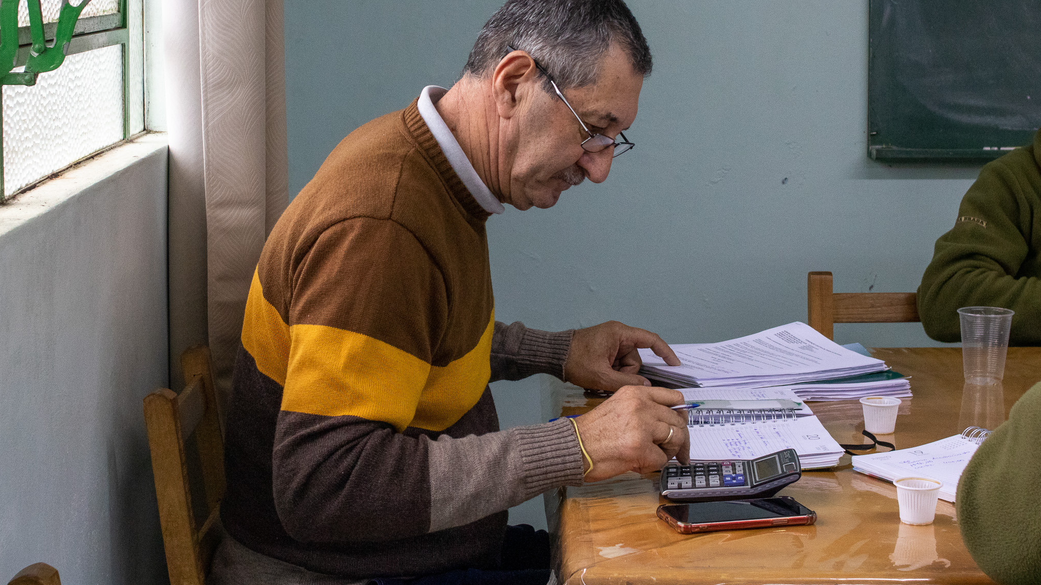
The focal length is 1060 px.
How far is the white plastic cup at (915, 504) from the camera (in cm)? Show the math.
Opposite edges: (917, 477), (917, 525)
True size parallel to the image plane: about 4.9 cm
Size in pixels = 525 - 477 = 48 px
Distance from the camera = focal length * true size / size in pixels = 1060 * 4.9 / 48 = 108.2 cm
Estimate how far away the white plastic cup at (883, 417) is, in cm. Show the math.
Opposite edges: (859, 401), (901, 401)
True size parallel to the image plane: about 5.5 cm
Size in pixels = 901 - 859 = 42 px
Distance from the camera = focal length * true size / size in pixels = 1060 * 5.5 / 42 = 138.8 cm
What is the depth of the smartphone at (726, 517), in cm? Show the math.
Opposite edges: (660, 519), (811, 510)
True size parallel to the image plane: about 15.9 cm
Size in pixels = sqrt((811 - 660)^2 + (519 - 510)^2) = 151 px
Distance from the camera = focal length * true size / size in pixels = 1060 * 15.9 / 151 = 111.6 cm
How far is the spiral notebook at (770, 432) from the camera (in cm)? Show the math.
Opposite edges: (689, 453), (843, 449)
True size parallel to the image plane: about 19.5 cm
Size in pixels = sqrt((843 - 689)^2 + (453 - 449)^2) = 154 px
Distance from the camera = focal length * true size / size in pixels = 1060 * 19.5 / 154 = 134.2 cm
